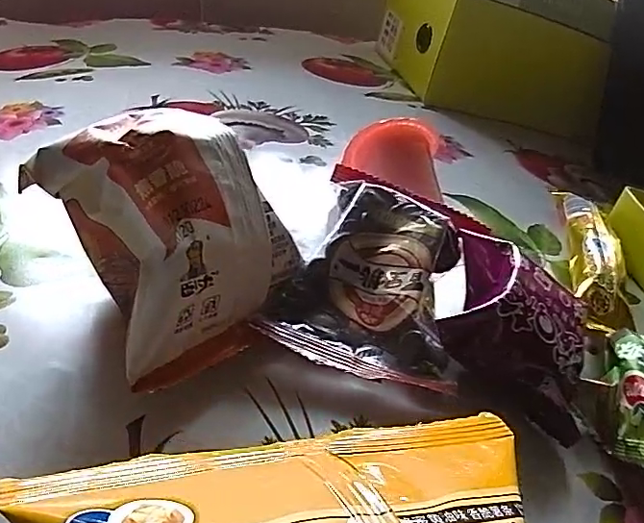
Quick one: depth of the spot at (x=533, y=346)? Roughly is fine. Roughly 17 centimeters.
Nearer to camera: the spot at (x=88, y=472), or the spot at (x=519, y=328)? Should be the spot at (x=88, y=472).
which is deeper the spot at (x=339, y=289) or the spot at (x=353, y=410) That would be the spot at (x=339, y=289).
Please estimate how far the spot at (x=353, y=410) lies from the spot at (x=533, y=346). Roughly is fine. Approximately 6 centimeters.
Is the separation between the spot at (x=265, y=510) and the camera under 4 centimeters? no
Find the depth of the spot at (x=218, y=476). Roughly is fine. Close to 8 centimeters.
